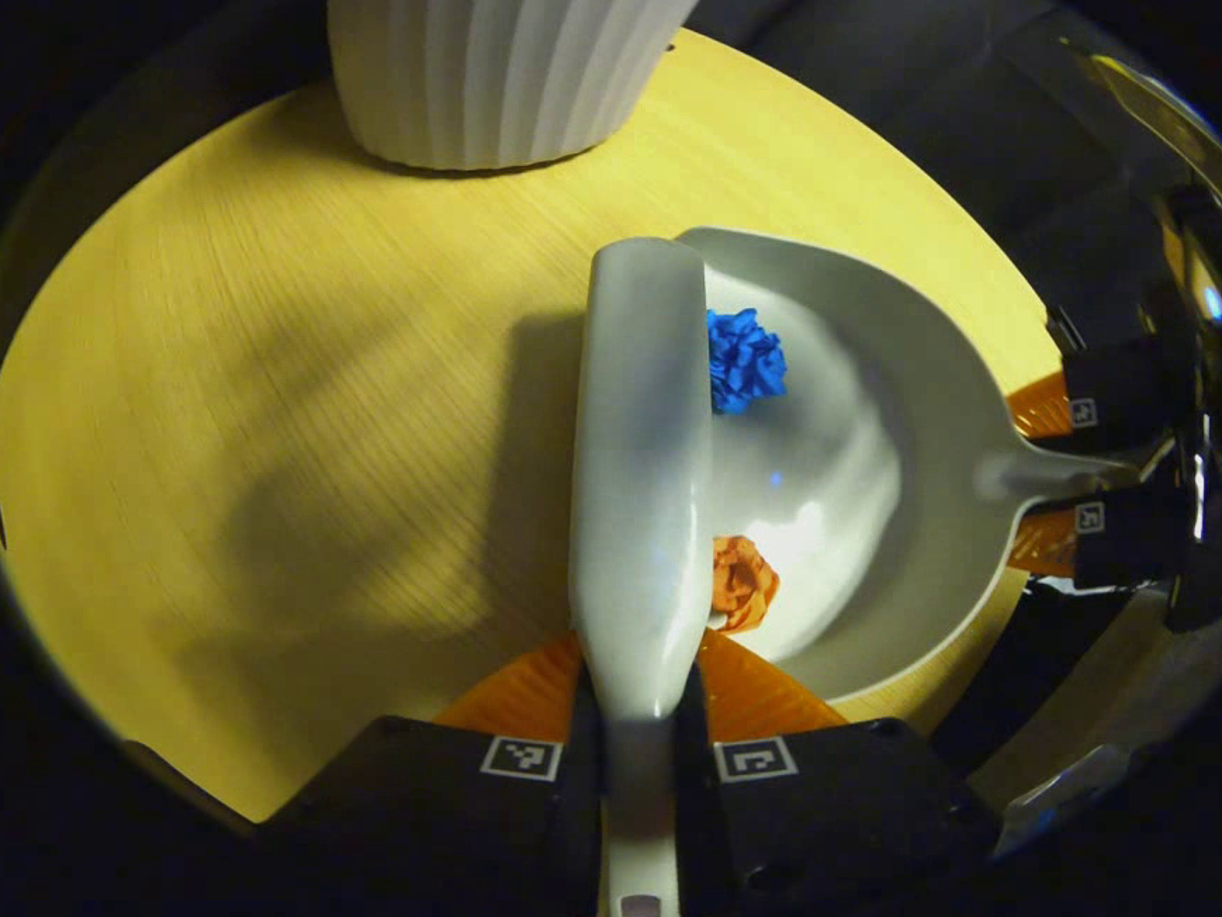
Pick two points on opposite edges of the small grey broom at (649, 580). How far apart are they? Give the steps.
Actual span: about 3.2 cm
Edge pixels: (569, 580), (702, 581)
Span in pixels = sqrt((702 - 569)^2 + (581 - 580)^2) = 133 px
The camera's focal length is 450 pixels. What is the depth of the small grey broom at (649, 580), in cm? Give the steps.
Distance from the camera = focal length * actual span / span in pixels = 450 * 3.2 / 133 = 10.8 cm
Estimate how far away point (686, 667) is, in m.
0.10
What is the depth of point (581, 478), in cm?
10.9
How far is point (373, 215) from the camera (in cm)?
18.0
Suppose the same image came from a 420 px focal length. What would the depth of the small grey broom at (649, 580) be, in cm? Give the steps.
Distance from the camera = focal length * actual span / span in pixels = 420 * 3.2 / 133 = 10.1 cm
